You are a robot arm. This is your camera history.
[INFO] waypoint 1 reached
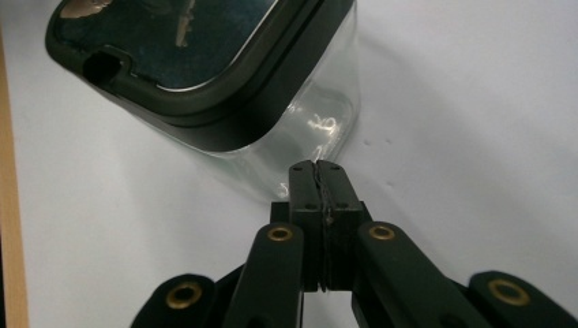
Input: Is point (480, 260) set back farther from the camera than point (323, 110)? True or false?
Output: False.
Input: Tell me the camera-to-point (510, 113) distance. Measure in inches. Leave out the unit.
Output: 5.1
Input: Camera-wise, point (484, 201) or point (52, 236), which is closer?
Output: point (484, 201)
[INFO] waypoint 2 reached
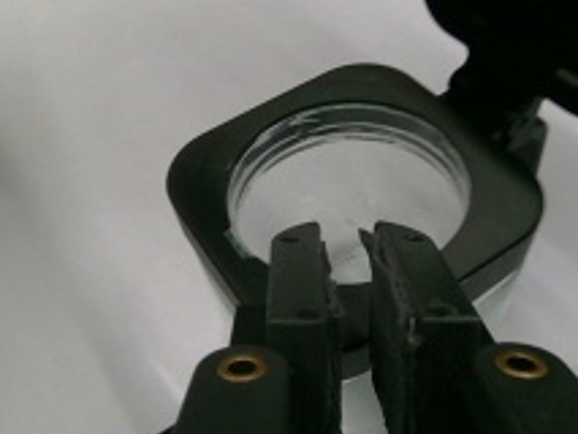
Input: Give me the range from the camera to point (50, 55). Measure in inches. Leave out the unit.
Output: 12.8
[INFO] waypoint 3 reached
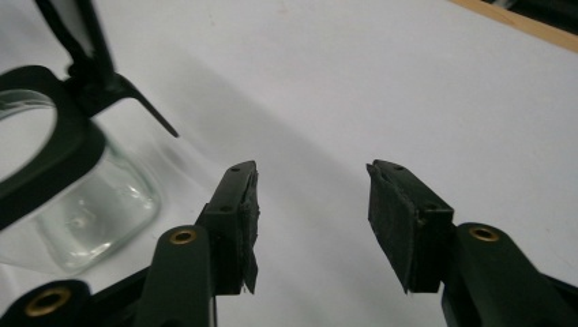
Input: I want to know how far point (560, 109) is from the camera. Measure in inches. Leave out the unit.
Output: 8.5
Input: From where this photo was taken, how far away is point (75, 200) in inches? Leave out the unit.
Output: 7.6
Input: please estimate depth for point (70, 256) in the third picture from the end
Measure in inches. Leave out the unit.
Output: 6.2
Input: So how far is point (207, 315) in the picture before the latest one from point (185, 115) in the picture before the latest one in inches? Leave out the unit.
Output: 4.4
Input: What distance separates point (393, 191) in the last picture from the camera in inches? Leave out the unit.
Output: 3.3
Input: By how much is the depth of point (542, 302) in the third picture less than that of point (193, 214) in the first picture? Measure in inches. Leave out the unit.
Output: 3.9
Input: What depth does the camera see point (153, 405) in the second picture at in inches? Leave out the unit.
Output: 7.7
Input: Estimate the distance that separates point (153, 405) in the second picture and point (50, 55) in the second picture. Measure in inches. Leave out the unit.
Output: 8.5
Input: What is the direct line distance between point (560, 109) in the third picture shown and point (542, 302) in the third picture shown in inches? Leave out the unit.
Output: 9.4
